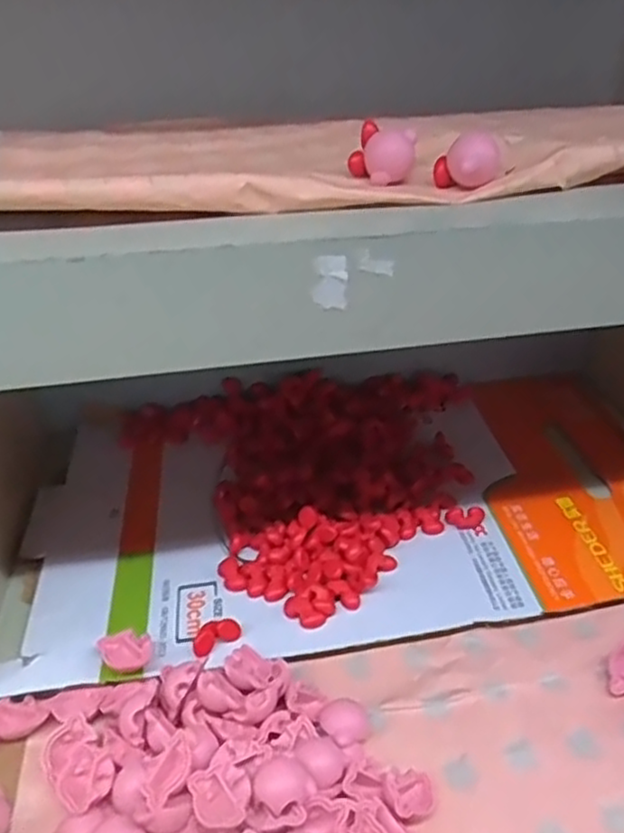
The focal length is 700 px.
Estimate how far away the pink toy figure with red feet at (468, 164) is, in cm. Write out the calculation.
Endpoints: (433, 167), (503, 167)
Real size: about 3.9 cm
Apparent size = 503 - 433 = 70 px
Depth = focal length * real size / apparent size = 700 * 3.9 / 70 = 39.0 cm
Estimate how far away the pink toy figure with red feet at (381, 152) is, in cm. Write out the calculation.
Endpoints: (350, 153), (412, 168)
Real size: about 3.7 cm
Apparent size = sqrt((412 - 350)^2 + (168 - 153)^2) = 64 px
Depth = focal length * real size / apparent size = 700 * 3.7 / 64 = 40.5 cm
